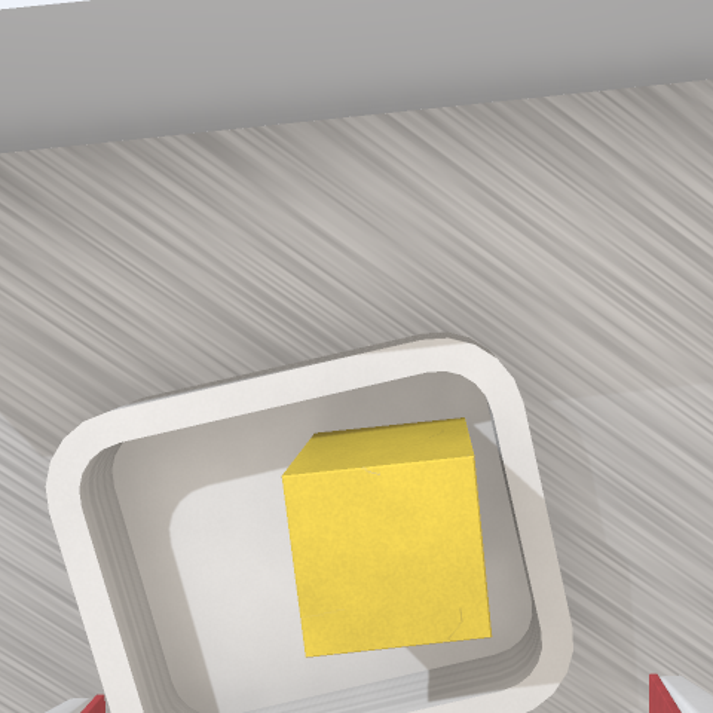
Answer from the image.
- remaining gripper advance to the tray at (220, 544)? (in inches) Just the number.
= 3.2
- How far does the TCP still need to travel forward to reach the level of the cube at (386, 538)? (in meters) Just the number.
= 0.041
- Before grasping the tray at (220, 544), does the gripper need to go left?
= yep
